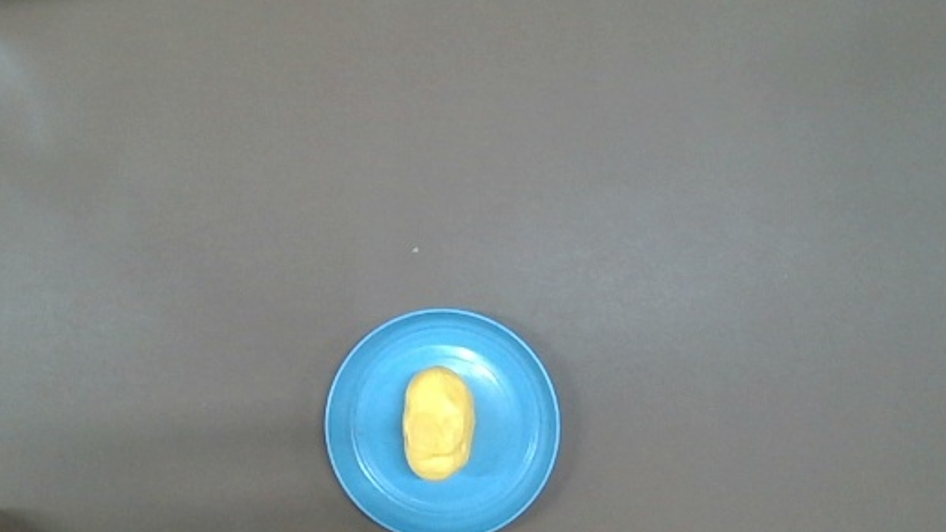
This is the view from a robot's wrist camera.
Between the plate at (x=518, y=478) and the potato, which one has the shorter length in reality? The potato.
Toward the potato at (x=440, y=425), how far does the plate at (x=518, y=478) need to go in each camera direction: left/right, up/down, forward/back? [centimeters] Left by 6.5 cm, up by 4.9 cm, back by 4.7 cm.
